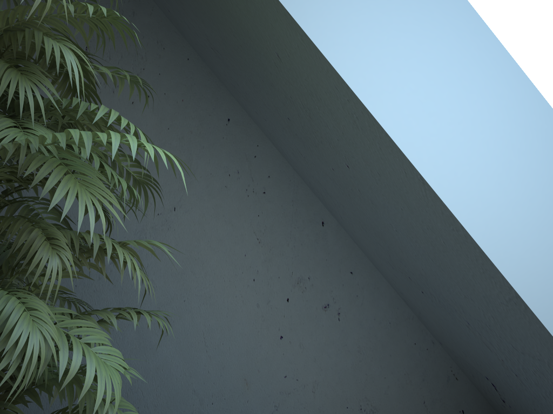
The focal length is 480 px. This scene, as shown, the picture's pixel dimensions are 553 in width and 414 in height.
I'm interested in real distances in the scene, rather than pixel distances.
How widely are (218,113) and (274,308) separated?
2.93 feet

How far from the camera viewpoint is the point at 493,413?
2210 mm

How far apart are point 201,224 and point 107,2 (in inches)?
40.6

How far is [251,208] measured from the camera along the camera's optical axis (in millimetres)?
2104

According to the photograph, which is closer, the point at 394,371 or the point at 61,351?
the point at 61,351

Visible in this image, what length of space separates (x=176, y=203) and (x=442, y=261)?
3.85 ft

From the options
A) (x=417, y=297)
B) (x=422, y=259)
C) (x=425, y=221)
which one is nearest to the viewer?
(x=425, y=221)

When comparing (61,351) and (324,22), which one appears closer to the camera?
(61,351)

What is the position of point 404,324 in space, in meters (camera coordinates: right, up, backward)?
(0.58, -0.53, -2.17)

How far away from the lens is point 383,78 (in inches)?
40.3

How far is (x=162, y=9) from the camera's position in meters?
2.04

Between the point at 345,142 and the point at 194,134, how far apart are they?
0.97 metres

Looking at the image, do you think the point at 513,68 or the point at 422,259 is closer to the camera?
the point at 513,68

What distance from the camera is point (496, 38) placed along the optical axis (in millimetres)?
1055

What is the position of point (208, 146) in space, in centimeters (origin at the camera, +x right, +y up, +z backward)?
(-30, 26, -209)

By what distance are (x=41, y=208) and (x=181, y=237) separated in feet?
2.65

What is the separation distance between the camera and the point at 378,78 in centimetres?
102

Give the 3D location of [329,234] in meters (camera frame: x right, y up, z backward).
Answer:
(0.24, -0.12, -2.14)

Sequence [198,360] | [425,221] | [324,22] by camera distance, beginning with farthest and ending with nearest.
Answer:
1. [198,360]
2. [425,221]
3. [324,22]

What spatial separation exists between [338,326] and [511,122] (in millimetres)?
1321

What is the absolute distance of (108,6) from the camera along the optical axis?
205cm

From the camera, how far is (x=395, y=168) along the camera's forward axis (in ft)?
3.69

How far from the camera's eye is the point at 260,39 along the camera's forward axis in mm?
1274
